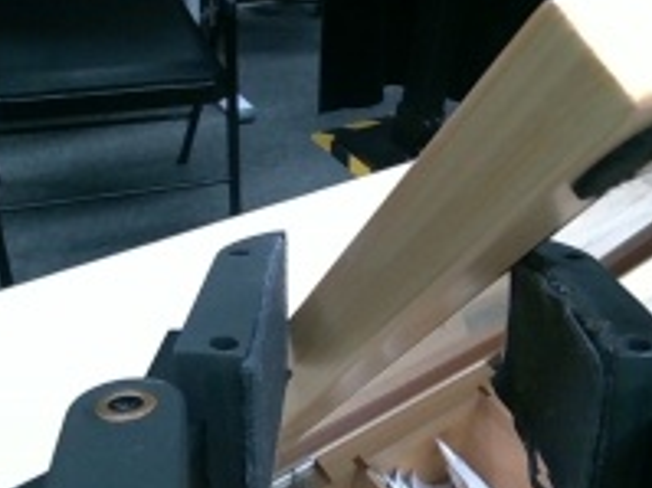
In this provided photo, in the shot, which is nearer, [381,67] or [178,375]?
[178,375]

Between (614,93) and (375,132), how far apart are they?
1739mm

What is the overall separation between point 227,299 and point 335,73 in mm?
1556

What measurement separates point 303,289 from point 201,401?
15.01 inches

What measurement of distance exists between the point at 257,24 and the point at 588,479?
249.4cm

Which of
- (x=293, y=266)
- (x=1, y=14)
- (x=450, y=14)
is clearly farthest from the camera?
(x=450, y=14)

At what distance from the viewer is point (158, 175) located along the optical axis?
5.505 ft

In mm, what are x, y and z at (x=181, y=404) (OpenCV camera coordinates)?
(-14, 16, 71)

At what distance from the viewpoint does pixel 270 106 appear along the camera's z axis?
77.48 inches

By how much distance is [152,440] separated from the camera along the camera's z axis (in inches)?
2.59

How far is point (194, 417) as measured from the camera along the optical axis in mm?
77

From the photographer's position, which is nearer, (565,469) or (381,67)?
(565,469)

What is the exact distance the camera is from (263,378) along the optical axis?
82mm

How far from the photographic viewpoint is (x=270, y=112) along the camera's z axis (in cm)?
193.3

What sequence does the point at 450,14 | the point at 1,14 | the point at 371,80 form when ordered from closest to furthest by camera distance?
the point at 1,14, the point at 450,14, the point at 371,80

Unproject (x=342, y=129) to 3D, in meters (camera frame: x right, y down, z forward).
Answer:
(0.042, -0.288, 1.803)

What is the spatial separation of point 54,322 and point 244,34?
6.818ft

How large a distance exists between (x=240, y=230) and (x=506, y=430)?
263 mm

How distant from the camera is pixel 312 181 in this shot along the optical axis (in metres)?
1.68

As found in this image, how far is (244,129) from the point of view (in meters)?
1.84

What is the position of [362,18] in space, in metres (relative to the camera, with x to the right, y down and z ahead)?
(0.078, -0.483, 1.531)

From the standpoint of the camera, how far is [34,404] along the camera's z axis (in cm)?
36.5

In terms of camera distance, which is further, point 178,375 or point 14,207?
point 14,207
